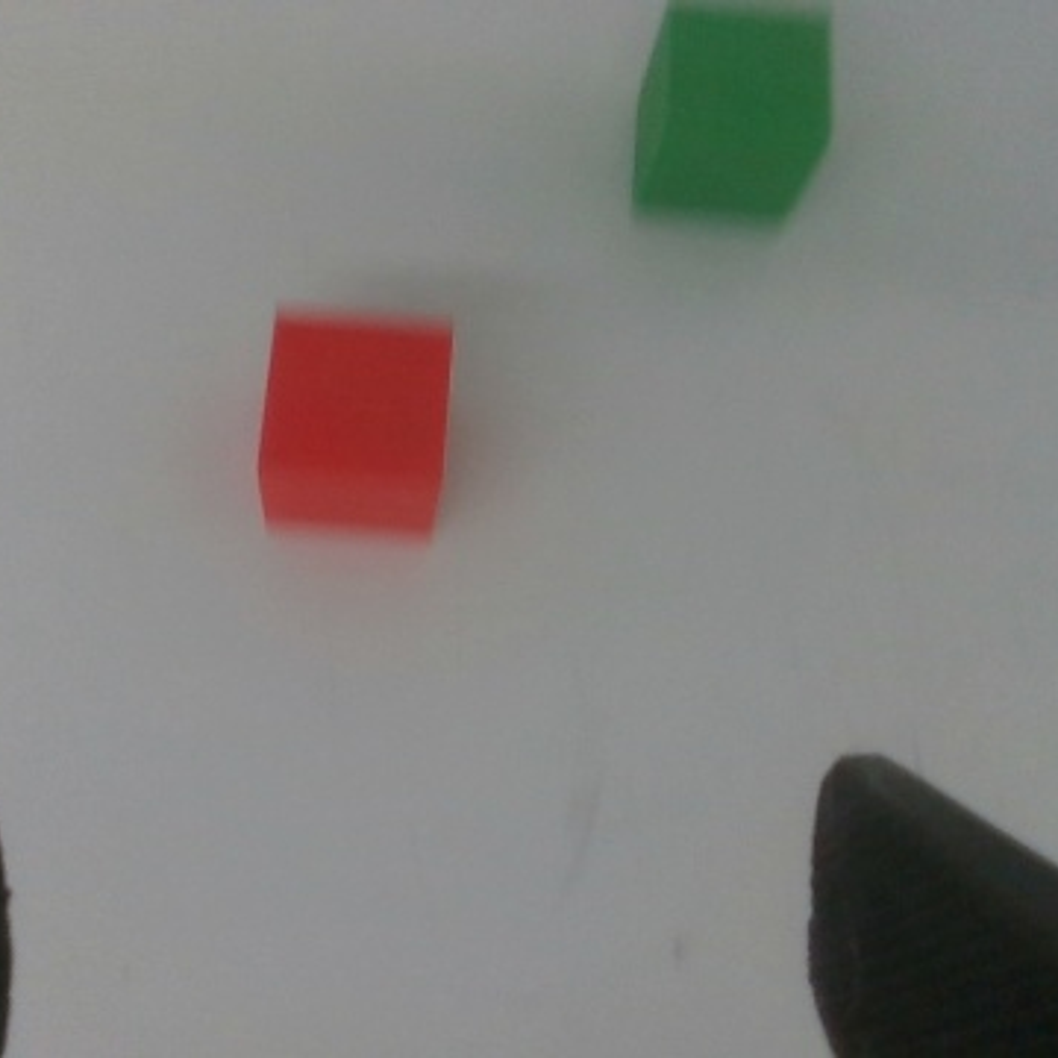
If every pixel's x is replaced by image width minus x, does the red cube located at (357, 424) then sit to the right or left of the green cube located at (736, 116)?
right
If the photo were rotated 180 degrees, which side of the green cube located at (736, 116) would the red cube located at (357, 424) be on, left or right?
right
